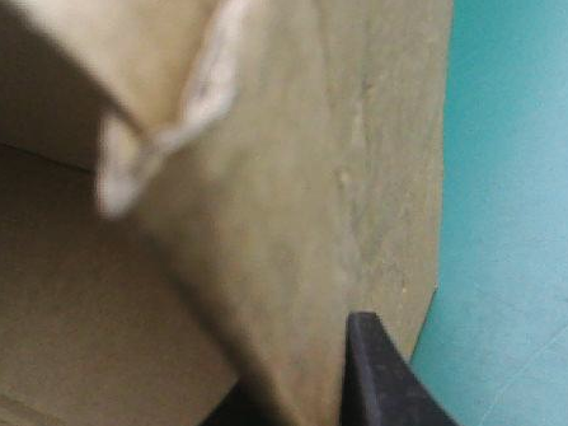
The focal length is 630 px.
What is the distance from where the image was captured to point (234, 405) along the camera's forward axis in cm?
8.6

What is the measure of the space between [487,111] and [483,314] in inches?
3.78

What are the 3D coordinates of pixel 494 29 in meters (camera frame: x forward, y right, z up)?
(0.293, 0.101, 0.087)

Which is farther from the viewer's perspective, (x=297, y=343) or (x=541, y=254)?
(x=541, y=254)

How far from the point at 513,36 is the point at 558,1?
0.031 m

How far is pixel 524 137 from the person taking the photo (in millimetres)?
256

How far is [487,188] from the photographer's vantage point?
0.808 ft

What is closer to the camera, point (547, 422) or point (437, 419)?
point (437, 419)

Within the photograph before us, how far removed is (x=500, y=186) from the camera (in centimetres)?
24.5

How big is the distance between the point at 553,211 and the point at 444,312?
59 millimetres

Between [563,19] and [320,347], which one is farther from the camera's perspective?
[563,19]

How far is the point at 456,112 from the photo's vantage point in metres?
0.271

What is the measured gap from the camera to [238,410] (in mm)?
85

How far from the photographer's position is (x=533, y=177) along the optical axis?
244 mm

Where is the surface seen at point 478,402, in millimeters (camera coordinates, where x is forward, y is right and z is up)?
(202, 63, -61)

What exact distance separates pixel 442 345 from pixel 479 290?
0.082 ft

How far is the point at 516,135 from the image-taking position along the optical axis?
0.257m
